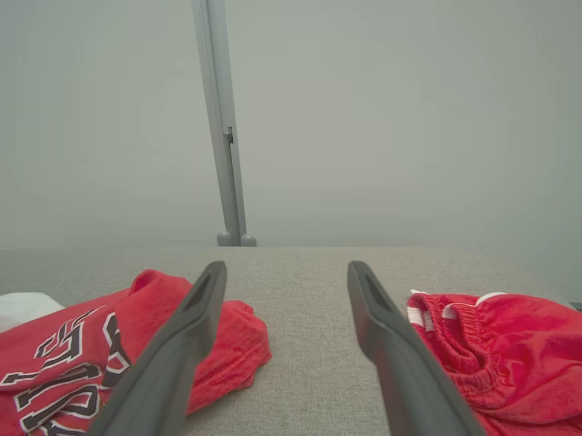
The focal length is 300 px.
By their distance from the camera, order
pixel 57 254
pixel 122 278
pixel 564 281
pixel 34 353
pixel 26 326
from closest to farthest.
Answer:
pixel 34 353 < pixel 26 326 < pixel 122 278 < pixel 57 254 < pixel 564 281

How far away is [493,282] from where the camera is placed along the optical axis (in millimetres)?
382

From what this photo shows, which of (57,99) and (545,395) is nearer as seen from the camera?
(545,395)

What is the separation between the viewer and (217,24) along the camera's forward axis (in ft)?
1.96

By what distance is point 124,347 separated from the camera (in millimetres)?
171

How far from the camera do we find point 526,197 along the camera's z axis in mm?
688

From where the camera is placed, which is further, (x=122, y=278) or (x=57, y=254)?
(x=57, y=254)

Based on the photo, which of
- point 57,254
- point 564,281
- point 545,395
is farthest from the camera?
point 564,281

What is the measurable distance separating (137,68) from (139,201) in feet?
1.02

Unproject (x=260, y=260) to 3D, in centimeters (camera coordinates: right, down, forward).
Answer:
(-4.6, 6.2, 43.1)

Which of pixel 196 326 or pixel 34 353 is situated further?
pixel 34 353

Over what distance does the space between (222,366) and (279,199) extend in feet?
1.77

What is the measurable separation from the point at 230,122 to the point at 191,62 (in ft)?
0.46

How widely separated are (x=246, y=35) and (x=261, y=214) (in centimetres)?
37.8

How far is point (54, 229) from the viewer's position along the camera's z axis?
81.6 cm

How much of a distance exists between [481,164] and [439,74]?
0.22 metres

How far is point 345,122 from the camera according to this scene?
651 millimetres

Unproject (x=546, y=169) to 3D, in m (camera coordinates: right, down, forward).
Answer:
(0.552, -0.104, 0.660)

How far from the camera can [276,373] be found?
246 millimetres

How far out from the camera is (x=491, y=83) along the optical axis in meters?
0.60

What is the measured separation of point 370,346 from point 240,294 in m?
0.28

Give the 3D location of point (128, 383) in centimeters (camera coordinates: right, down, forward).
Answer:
(-3.4, 3.4, 5.8)

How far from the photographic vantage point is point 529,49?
1.890 feet
